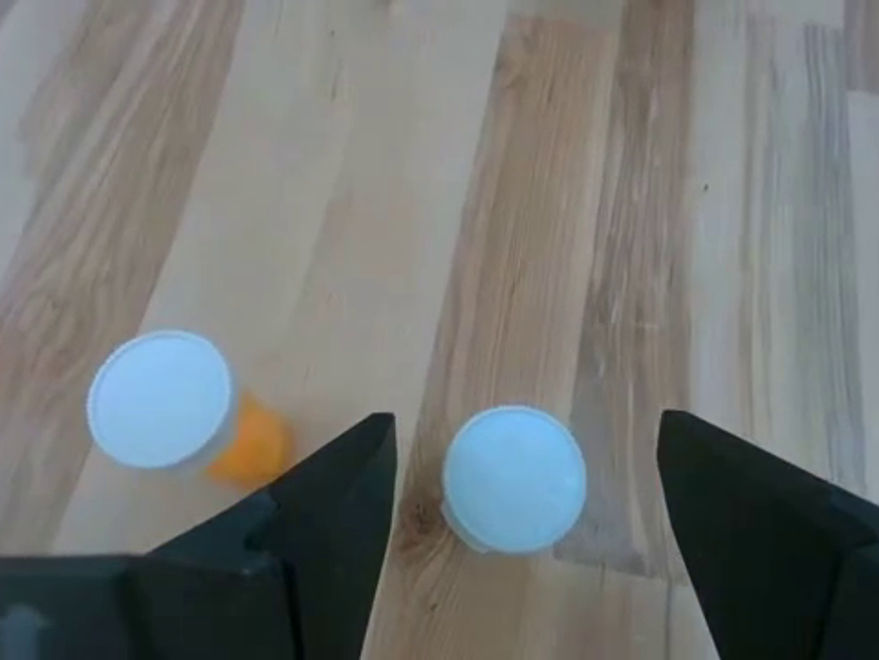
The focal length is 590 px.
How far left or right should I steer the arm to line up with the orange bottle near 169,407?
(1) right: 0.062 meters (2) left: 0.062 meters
(2)
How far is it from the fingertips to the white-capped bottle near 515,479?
0.008 meters
